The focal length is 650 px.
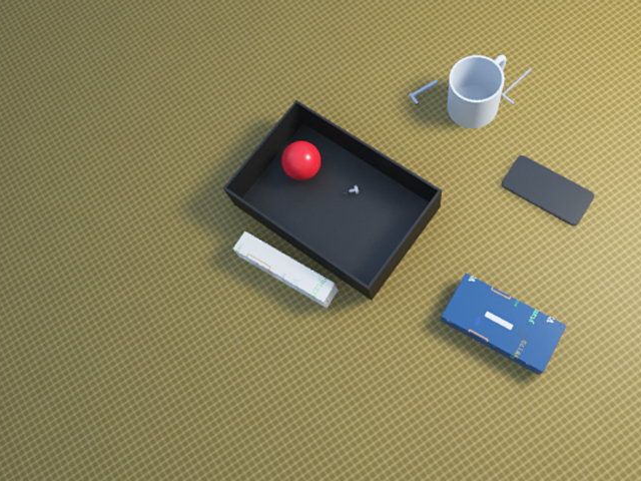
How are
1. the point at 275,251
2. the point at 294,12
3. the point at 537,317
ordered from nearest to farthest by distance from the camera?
1. the point at 537,317
2. the point at 275,251
3. the point at 294,12

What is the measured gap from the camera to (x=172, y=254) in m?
1.136

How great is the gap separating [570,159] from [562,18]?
29.0 cm

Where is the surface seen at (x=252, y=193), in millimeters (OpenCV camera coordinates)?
(-119, -82, 1149)

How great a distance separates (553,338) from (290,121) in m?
0.566

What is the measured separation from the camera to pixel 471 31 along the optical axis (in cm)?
119.9

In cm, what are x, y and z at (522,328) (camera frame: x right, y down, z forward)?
(30.9, 13.4, 97.5)

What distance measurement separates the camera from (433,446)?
972 mm

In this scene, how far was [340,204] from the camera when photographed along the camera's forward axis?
3.670ft

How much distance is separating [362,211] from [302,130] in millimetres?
194

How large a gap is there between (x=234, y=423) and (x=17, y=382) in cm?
38.0

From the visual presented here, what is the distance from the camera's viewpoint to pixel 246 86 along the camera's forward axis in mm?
1227

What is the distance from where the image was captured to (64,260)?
1161mm

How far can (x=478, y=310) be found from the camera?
0.993 m

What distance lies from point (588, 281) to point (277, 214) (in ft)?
1.730

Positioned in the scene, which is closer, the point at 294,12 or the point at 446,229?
the point at 446,229

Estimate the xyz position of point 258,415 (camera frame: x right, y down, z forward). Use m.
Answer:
(-0.097, 0.276, 1.025)

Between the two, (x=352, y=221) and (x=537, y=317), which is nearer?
(x=537, y=317)

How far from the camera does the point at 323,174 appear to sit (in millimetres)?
1142

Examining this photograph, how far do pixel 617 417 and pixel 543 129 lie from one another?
1.611 ft

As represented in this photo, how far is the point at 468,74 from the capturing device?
1.127 metres

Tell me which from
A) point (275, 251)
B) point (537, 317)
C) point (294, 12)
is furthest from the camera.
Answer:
point (294, 12)
